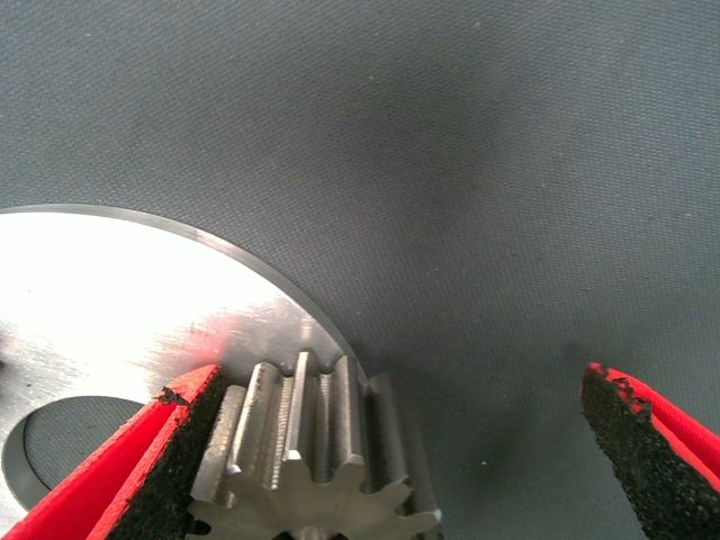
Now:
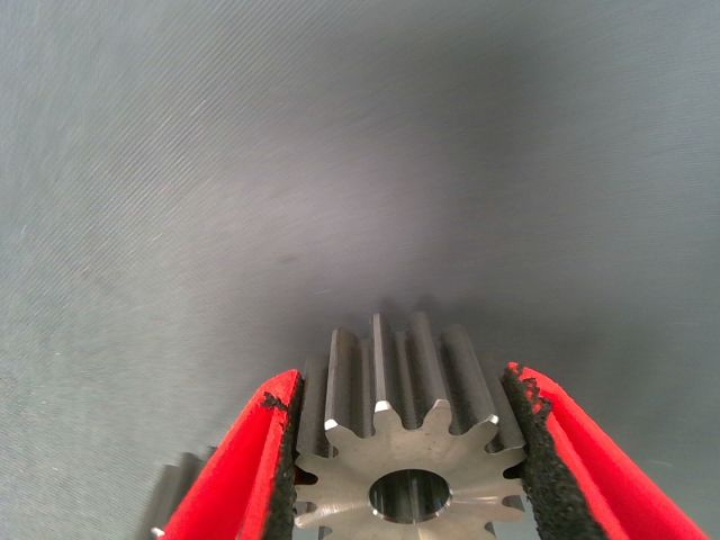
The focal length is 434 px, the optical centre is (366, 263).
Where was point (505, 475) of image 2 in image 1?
on the gripper
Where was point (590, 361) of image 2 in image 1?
out of view
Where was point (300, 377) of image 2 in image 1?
on the gripper
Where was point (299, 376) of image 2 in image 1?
on the gripper
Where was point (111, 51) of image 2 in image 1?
out of view
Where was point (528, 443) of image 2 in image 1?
on the gripper
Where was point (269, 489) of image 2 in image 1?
on the gripper
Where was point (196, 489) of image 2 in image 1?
on the gripper
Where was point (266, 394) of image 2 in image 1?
on the gripper
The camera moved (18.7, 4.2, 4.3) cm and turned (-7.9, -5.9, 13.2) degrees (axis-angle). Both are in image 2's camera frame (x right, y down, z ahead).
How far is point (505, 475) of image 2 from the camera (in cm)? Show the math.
In image 1: it moves with the camera, so can't triangulate
Estimated depth ≈ 8.1 cm
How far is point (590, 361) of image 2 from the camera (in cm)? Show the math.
In image 1: out of view, so can't triangulate
Estimated depth ≈ 12.7 cm
